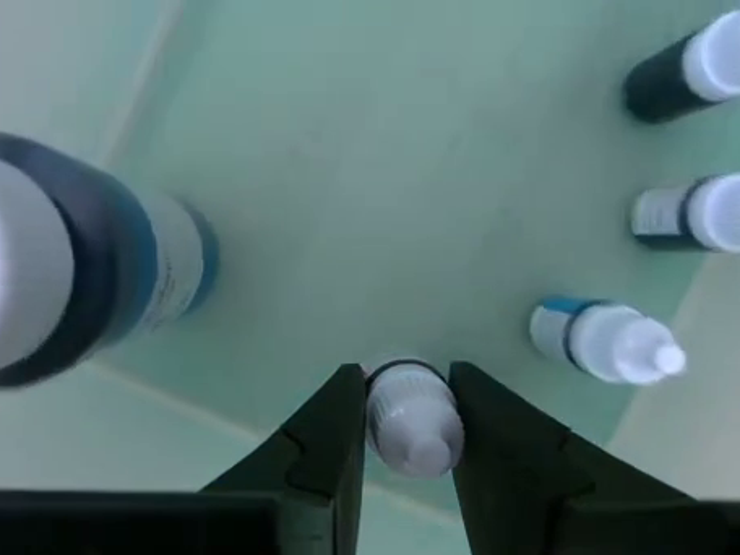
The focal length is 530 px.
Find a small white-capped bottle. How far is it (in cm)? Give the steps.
Position in the image: (737, 211)
Endpoints: (732, 174), (732, 252)
Size in pixels = 252 − 174 = 78 px
Physical size ≈ 1.7 cm
Depth = focal length × physical size ÷ size in pixels = 530 × 1.7 ÷ 78 = 11.6 cm
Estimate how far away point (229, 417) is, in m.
0.154
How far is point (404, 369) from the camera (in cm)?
10.1
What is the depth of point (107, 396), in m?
0.150
